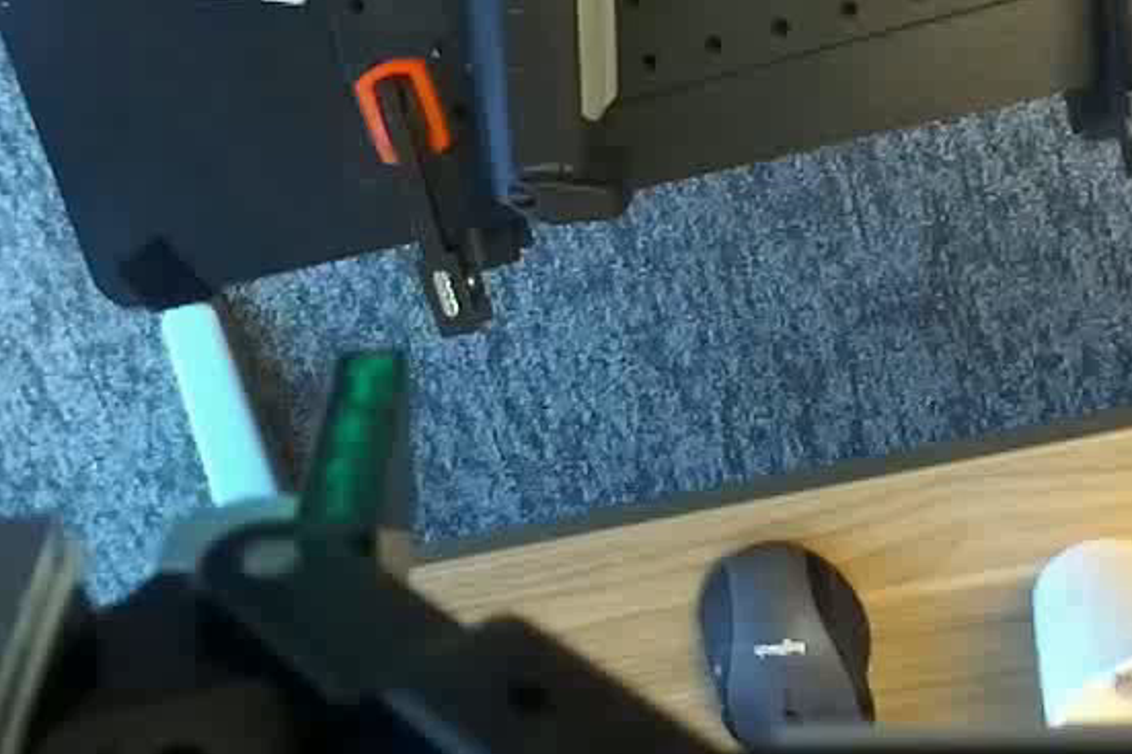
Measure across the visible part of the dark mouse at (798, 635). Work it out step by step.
Actual size ≈ 6.8 cm
Edges: (705, 657), (865, 620)
Apparent size = √((865 - 705)² + (657 - 620)²) = 164 px
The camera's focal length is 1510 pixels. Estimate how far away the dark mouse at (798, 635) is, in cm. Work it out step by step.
Distance from the camera = focal length · actual size / apparent size = 1510 · 6.8 / 164 = 62.6 cm
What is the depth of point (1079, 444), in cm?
61.6
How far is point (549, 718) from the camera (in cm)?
8.9
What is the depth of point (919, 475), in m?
0.630
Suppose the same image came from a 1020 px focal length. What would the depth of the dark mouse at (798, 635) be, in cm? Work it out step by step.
Distance from the camera = focal length · actual size / apparent size = 1020 · 6.8 / 164 = 42.3 cm
